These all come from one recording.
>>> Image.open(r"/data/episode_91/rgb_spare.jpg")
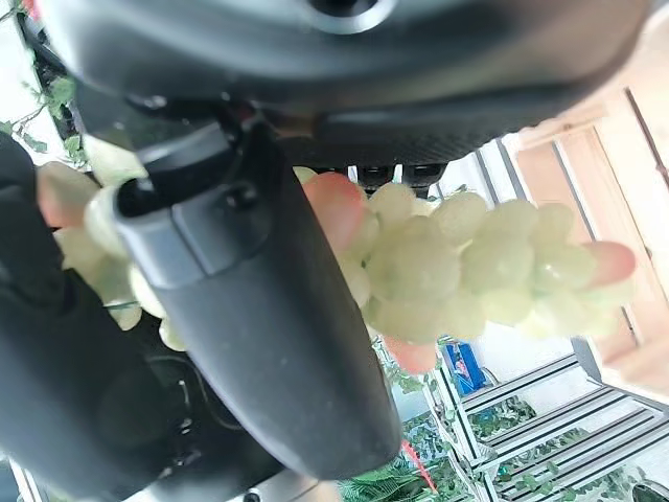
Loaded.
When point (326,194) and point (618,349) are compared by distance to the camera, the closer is point (326,194).
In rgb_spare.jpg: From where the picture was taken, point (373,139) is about 6.3 centimeters away.
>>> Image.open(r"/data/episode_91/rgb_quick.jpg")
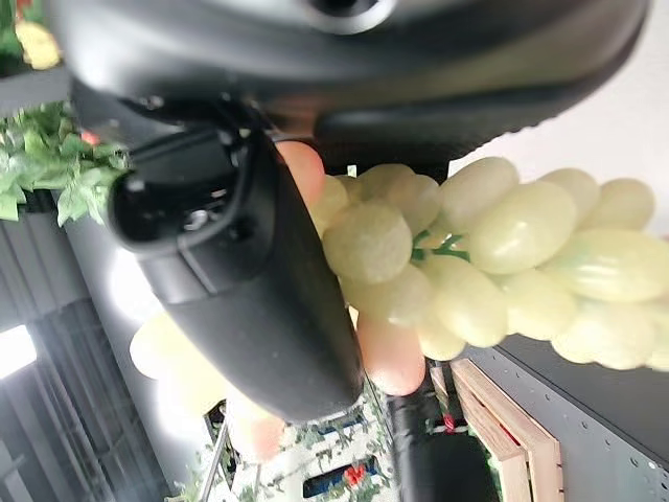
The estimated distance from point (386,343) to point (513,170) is 6.5 centimeters.
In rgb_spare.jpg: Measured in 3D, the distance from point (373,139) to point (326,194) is 2.9 centimeters.
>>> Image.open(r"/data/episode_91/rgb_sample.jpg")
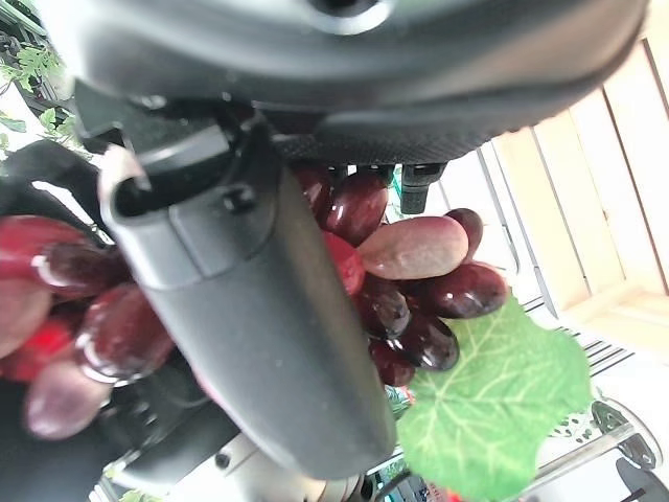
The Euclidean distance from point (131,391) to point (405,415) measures 10.8 centimeters.
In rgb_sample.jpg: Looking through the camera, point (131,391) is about 12.5 centimeters away.
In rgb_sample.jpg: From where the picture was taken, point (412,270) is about 10.2 centimeters away.
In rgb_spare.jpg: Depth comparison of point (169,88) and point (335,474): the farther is point (335,474).
